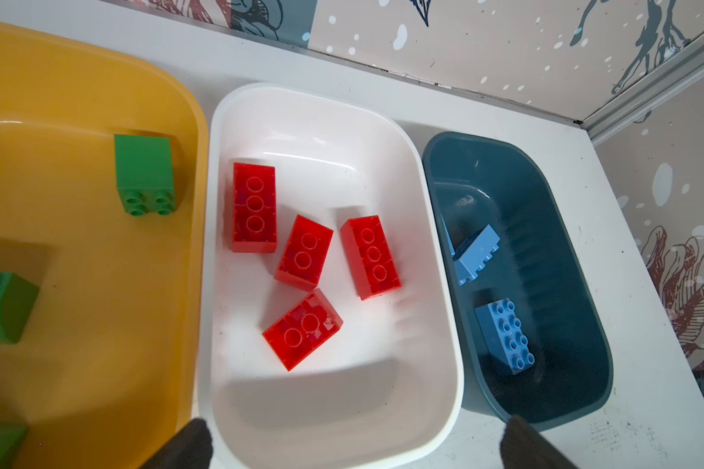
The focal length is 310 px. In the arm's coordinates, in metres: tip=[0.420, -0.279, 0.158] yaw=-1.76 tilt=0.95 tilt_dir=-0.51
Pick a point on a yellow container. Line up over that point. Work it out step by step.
Yellow container: pixel (27, 98)
Spot straight below the gripper: (269, 416)
Error right in the image ≈ -0.174 m
Error up in the image ≈ 0.175 m
Image right, in the arm's axes = (cos(yaw), sin(yaw)) = (cos(-1.76), sin(-1.76)) = (-0.188, -0.982)
Image up, in the arm's axes = (-sin(yaw), cos(yaw)) = (0.982, -0.188)
Move = error right × image right + error up × image up = -0.174 × (-0.188, -0.982) + 0.175 × (0.982, -0.188) = (0.205, 0.138) m
New position = tip + move = (0.420, -0.279) + (0.205, 0.138) = (0.625, -0.141) m
Length of the move = √(0.205² + 0.138²) = 0.247 m
Lined up before moving (within 0.02 m)? 0.247 ≥ 0.02, so no
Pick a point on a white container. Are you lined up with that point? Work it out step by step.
White container: pixel (336, 420)
Spot straight below the gripper: (269, 416)
Error right in the image ≈ 0.049 m
Error up in the image ≈ -0.004 m
Image right, in the arm's axes = (cos(yaw), sin(yaw)) = (cos(-1.76), sin(-1.76)) = (-0.188, -0.982)
Image up, in the arm's axes = (-sin(yaw), cos(yaw)) = (0.982, -0.188)
Move = error right × image right + error up × image up = 0.049 × (-0.188, -0.982) + (-0.004) × (0.982, -0.188) = (-0.013, -0.047) m
New position = tip + move = (0.420, -0.279) + (-0.013, -0.047) = (0.407, -0.326) m
Length of the move = √((-0.013)² + (-0.047)²) = 0.049 m
Lined up (within 0.02 m)? 0.049 ≥ 0.02, so no
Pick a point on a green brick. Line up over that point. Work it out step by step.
Green brick: pixel (143, 154)
Spot straight below the gripper: (269, 416)
Error right in the image ≈ -0.103 m
Error up in the image ≈ 0.150 m
Image right, in the arm's axes = (cos(yaw), sin(yaw)) = (cos(-1.76), sin(-1.76)) = (-0.188, -0.982)
Image up, in the arm's axes = (-sin(yaw), cos(yaw)) = (0.982, -0.188)
Move = error right × image right + error up × image up = -0.103 × (-0.188, -0.982) + 0.150 × (0.982, -0.188) = (0.167, 0.073) m
New position = tip + move = (0.420, -0.279) + (0.167, 0.073) = (0.587, -0.206) m
Length of the move = √(0.167² + 0.073²) = 0.182 m
Lined up before moving (within 0.02 m)? 0.182 ≥ 0.02, so no
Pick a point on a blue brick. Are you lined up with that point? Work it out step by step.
Blue brick: pixel (498, 321)
Spot straight below the gripper: (269, 416)
Error right in the image ≈ 0.207 m
Error up in the image ≈ 0.073 m
Image right, in the arm's axes = (cos(yaw), sin(yaw)) = (cos(-1.76), sin(-1.76)) = (-0.188, -0.982)
Image up, in the arm's axes = (-sin(yaw), cos(yaw)) = (0.982, -0.188)
Move = error right × image right + error up × image up = 0.207 × (-0.188, -0.982) + 0.073 × (0.982, -0.188) = (0.033, -0.217) m
New position = tip + move = (0.420, -0.279) + (0.033, -0.217) = (0.453, -0.496) m
Length of the move = √(0.033² + (-0.217)²) = 0.219 m
Lined up (within 0.02 m)? 0.219 ≥ 0.02, so no
